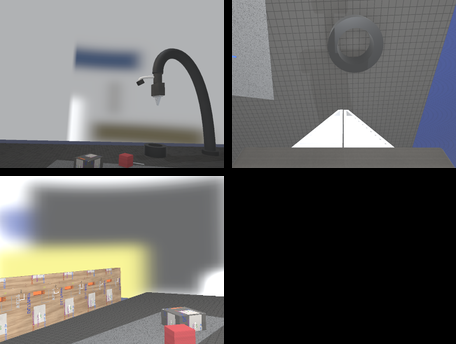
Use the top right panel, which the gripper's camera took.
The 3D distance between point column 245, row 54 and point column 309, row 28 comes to 0.169 m.
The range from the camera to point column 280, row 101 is 0.431 m.
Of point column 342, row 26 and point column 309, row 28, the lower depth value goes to point column 342, row 26.
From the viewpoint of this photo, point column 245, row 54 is 0.359 m away.
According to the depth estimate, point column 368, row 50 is 0.352 m from the camera.
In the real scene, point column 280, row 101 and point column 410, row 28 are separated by 0.389 m, point to point.
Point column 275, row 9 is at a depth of 0.316 m.
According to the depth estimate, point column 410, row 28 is 0.341 m from the camera.
